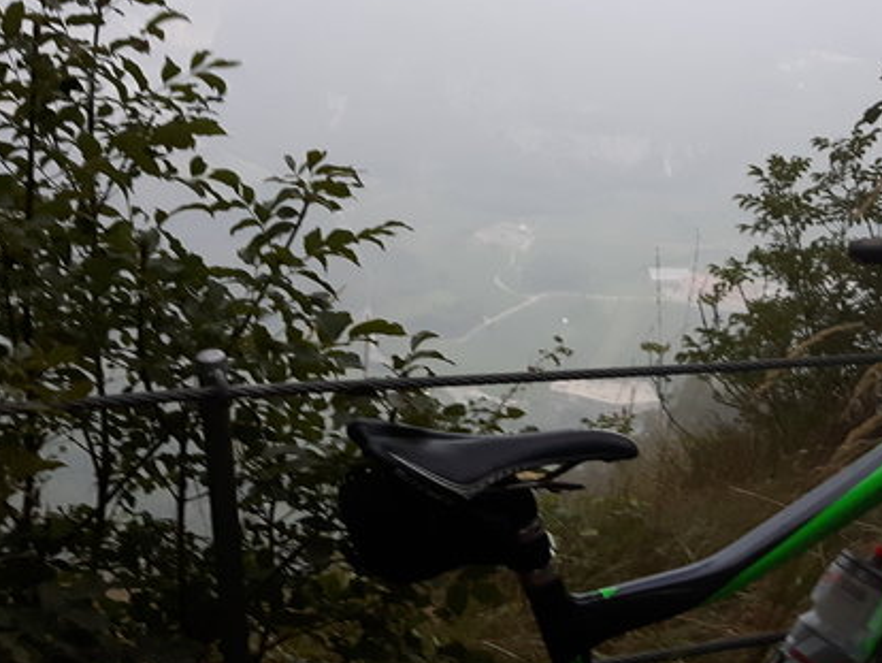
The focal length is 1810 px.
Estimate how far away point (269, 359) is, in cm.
176.2
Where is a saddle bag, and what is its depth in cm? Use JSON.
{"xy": [427, 525], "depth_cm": 147.9}
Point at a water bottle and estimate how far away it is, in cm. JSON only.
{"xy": [819, 653], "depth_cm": 163.5}
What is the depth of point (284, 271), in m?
1.80
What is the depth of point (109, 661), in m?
1.54
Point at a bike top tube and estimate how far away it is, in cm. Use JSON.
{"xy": [814, 508], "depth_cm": 162.6}
